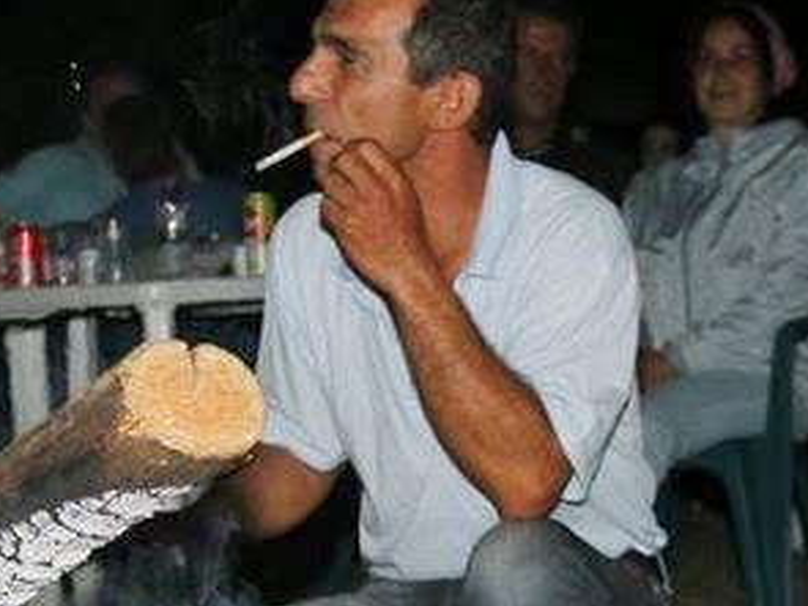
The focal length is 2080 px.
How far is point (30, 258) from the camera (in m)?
6.359
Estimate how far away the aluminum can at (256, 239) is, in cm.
610.5
